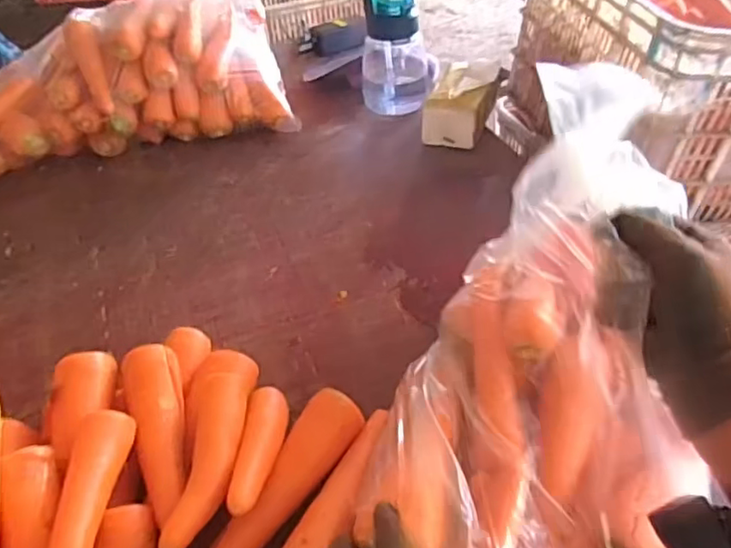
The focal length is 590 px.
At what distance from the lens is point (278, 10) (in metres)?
1.649

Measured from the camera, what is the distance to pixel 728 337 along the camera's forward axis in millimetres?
313

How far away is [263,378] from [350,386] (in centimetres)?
9.2

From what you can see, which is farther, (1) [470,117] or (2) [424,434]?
(1) [470,117]

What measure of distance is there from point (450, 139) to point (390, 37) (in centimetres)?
19.8

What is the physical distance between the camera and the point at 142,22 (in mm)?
927

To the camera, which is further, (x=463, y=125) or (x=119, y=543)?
(x=463, y=125)

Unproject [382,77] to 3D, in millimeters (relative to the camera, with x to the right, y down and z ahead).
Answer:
(32, -341, 1050)

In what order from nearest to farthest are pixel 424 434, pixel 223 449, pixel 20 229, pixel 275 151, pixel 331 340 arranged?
pixel 424 434 < pixel 223 449 < pixel 331 340 < pixel 20 229 < pixel 275 151

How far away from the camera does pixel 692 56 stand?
0.658 m

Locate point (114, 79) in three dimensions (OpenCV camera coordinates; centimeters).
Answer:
(-37.5, -29.1, 92.7)

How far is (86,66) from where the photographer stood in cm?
93.1

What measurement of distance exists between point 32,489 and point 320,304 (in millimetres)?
349

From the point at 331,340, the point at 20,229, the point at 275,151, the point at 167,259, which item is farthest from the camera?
the point at 275,151

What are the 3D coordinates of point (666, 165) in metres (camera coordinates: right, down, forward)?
(0.384, -0.137, 0.741)

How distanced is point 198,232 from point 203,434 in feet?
1.260

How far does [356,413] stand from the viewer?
55.2 centimetres

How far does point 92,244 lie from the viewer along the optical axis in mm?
823

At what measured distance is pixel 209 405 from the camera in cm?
53.3

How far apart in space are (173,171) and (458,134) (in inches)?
17.79

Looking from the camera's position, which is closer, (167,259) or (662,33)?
(662,33)

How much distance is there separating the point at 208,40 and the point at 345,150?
0.888ft

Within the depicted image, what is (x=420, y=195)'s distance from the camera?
0.846 m
